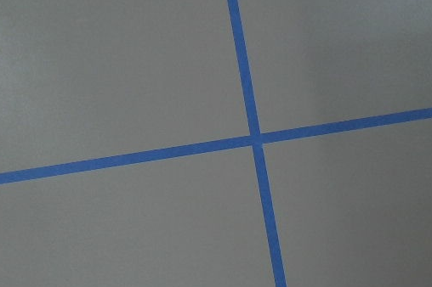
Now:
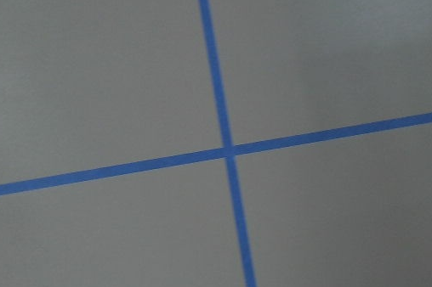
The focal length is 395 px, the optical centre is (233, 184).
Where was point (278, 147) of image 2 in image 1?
[306, 135]
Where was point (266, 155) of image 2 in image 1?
[294, 144]
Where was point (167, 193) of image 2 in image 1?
[193, 180]
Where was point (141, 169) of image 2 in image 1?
[167, 156]
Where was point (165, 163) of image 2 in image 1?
[191, 150]
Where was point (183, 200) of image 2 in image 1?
[209, 188]
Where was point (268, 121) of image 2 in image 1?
[296, 109]
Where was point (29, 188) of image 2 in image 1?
[54, 174]
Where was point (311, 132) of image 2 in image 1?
[340, 121]
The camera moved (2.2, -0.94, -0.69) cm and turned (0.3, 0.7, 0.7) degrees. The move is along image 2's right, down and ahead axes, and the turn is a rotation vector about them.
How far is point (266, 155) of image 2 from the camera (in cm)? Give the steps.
Same point in image 1: (294, 144)
Lens distortion: small
With the camera's turn undone = (294, 144) rotated by (-0.3, -0.7, -0.7) degrees = (289, 145)
Parallax in x = 289 - 266 = 23 px
Pixels from centre = 289 - 233 = 56 px
Depth = (focal length × move right - pixels from centre × move ahead) / parallax = (395 × 2.2 - 56 × (-0.69)) / 23 = (869 - (-38.64)) / 23 = 907.64 / 23 = 39.5 cm
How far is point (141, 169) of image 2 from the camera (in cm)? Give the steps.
Same point in image 1: (167, 156)
Lens distortion: small
With the camera's turn undone = (167, 156) rotated by (-0.3, -0.7, -0.7) degrees = (162, 159)
Parallax in x = 162 - 141 = 21 px
Pixels from centre = 162 - 233 = -71 px
Depth = (focal length × move right - pixels from centre × move ahead) / parallax = (395 × 2.2 - (-71) × (-0.69)) / 21 = (869 - 48.99) / 21 = 820.01 / 21 = 39.0 cm
